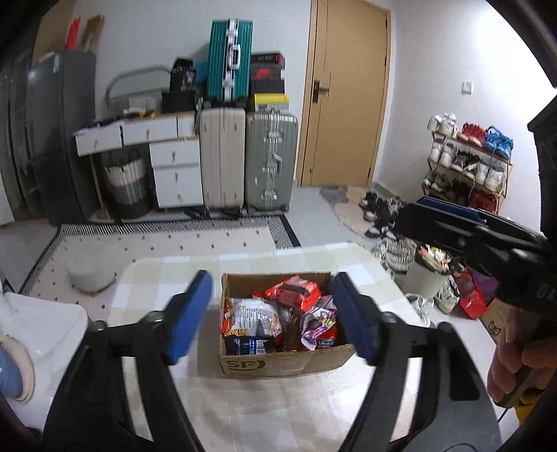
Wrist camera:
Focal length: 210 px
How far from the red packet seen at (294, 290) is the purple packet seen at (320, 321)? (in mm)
81
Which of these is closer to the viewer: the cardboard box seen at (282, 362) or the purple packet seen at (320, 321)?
cardboard box
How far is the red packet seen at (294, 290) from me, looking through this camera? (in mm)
404
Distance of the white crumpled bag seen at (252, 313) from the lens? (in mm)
373
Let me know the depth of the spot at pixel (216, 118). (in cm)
152.1
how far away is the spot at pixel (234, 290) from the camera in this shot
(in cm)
44.8
